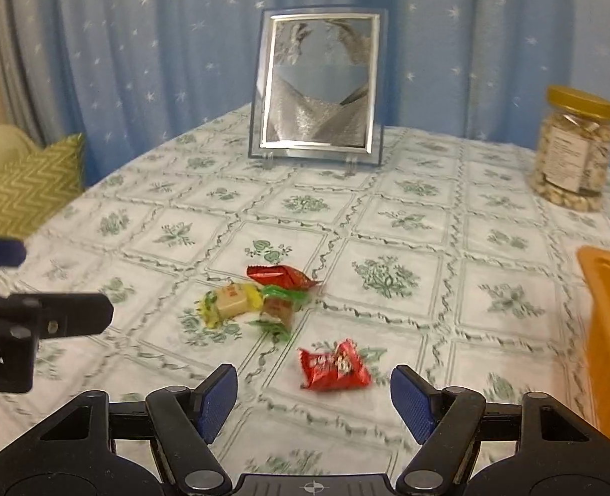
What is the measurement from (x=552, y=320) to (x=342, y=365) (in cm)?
16.1

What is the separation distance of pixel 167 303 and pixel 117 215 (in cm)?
19.2

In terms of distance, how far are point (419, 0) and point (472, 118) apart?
23.1 centimetres

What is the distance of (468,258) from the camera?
0.952 feet

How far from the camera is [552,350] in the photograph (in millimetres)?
203

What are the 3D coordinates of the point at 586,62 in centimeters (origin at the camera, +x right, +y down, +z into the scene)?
(49.1, -34.5, 46.3)

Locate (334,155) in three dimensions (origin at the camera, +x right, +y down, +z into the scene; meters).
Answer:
(0.036, -0.115, 0.452)

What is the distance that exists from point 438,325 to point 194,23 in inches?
31.86

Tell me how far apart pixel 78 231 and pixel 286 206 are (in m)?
0.244

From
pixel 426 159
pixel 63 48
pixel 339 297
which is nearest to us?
pixel 339 297

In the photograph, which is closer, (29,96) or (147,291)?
(147,291)

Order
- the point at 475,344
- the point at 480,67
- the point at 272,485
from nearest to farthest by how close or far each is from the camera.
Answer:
the point at 272,485 < the point at 475,344 < the point at 480,67

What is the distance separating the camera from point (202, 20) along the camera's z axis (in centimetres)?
70.3

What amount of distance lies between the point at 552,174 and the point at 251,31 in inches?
24.46

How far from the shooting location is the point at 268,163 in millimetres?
483

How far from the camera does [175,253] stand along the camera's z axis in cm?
32.5

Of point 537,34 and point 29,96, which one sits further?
point 29,96

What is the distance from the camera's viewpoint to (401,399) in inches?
4.43

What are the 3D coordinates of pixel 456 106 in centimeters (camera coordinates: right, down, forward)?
(26.3, -25.4, 59.3)

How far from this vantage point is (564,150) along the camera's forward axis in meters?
0.345

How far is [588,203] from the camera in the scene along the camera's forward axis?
1.160ft

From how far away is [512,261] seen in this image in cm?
28.4

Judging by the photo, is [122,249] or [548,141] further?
[548,141]
